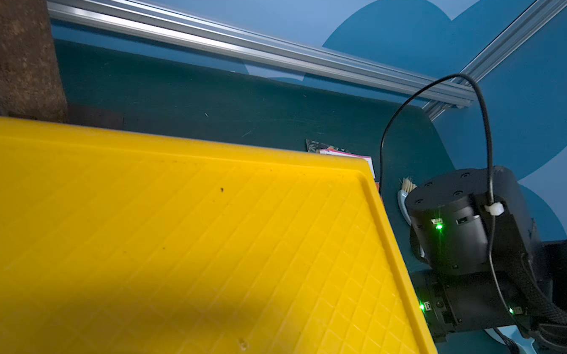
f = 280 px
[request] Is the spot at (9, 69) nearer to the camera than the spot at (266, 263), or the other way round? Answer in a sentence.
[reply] Comparing the spot at (266, 263) with the spot at (9, 69), the nearer to the camera is the spot at (266, 263).
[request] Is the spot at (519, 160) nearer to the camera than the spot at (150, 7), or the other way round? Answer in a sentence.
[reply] Comparing the spot at (150, 7) with the spot at (519, 160), the nearer to the camera is the spot at (150, 7).
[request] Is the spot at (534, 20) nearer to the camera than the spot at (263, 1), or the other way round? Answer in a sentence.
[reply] Comparing the spot at (263, 1) with the spot at (534, 20), the nearer to the camera is the spot at (263, 1).
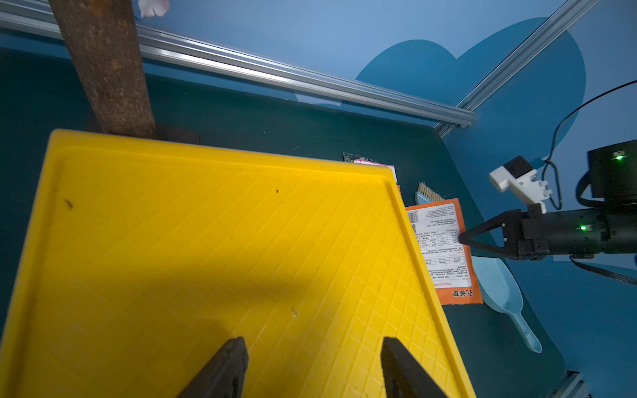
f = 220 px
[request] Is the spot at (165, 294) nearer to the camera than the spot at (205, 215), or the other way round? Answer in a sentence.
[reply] Comparing the spot at (205, 215) with the spot at (165, 294), the nearer to the camera is the spot at (165, 294).
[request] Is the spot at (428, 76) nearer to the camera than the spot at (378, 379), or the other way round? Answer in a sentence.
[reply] Comparing the spot at (378, 379) with the spot at (428, 76), the nearer to the camera is the spot at (378, 379).
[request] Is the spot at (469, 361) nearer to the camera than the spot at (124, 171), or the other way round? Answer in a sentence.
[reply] Comparing the spot at (124, 171) with the spot at (469, 361), the nearer to the camera is the spot at (124, 171).
